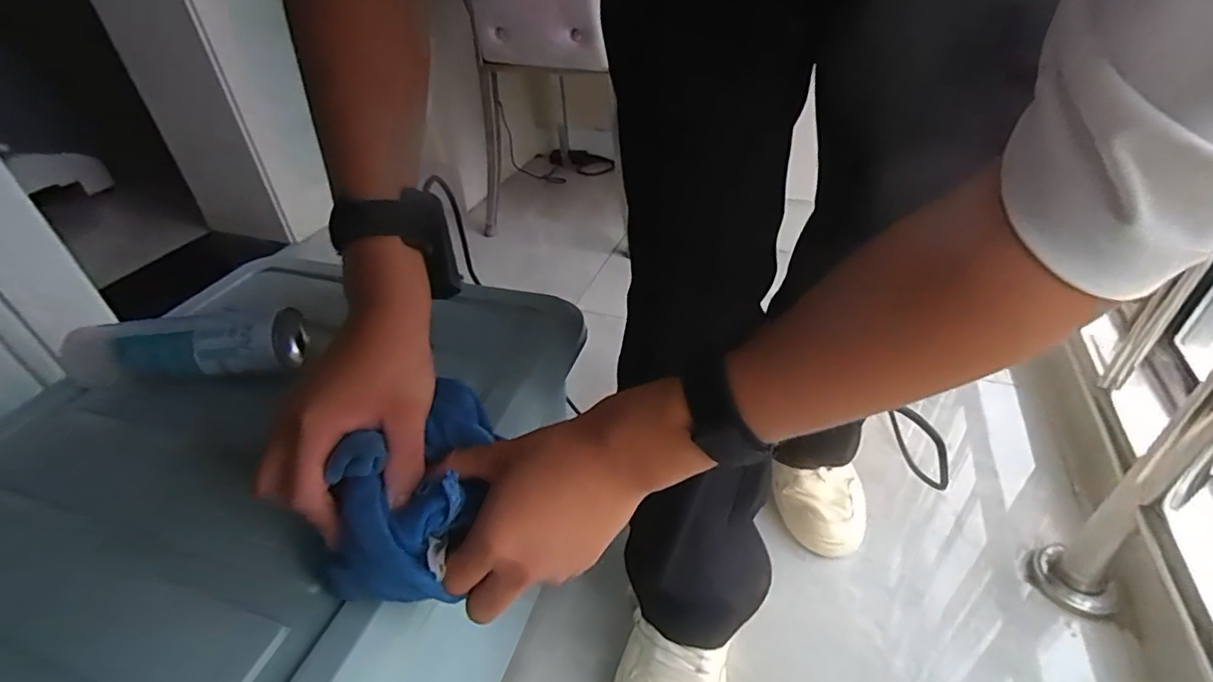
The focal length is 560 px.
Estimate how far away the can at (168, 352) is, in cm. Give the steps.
Opposite edges: (60, 356), (307, 336)
Actual size ≈ 19.5 cm
Size in pixels = √((307 − 60)² + (356 − 336)²) = 248 px
Depth = focal length × actual size ÷ size in pixels = 560 × 19.5 ÷ 248 = 44.0 cm
